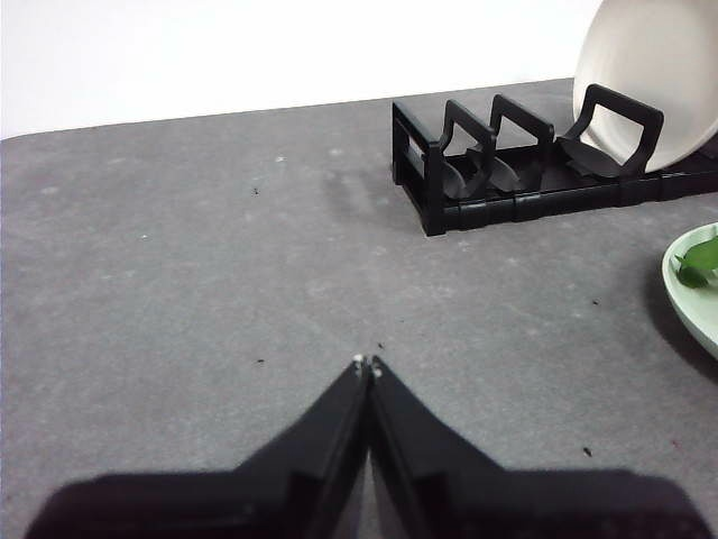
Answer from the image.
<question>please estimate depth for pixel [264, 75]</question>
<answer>Maybe 0.721 meters.</answer>
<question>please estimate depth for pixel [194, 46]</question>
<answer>Maybe 0.681 meters.</answer>
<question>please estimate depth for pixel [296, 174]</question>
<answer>Maybe 0.541 meters.</answer>
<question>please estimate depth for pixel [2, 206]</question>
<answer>Maybe 0.506 meters.</answer>
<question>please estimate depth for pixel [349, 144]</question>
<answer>Maybe 0.608 meters.</answer>
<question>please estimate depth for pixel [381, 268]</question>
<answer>Maybe 0.387 meters.</answer>
